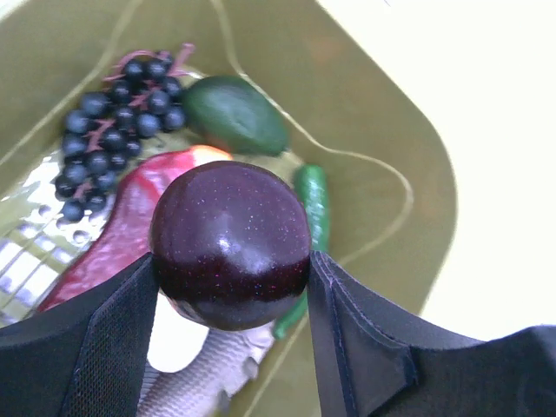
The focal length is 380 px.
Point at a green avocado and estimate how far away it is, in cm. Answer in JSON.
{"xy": [234, 117], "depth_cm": 28.9}
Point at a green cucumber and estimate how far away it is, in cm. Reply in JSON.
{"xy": [311, 186], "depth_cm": 34.6}
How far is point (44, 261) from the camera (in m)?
0.28
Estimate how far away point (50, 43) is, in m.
0.20
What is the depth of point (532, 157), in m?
0.55
